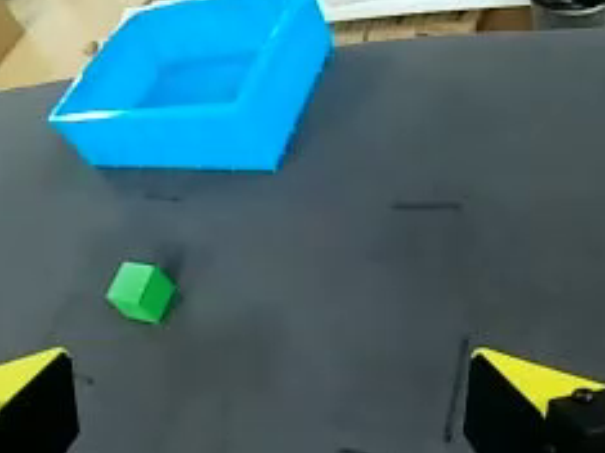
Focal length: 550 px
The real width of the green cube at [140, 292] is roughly five centimetres.
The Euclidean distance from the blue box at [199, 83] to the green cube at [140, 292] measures twenty-six centimetres.
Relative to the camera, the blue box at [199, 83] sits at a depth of fifty-four centimetres.
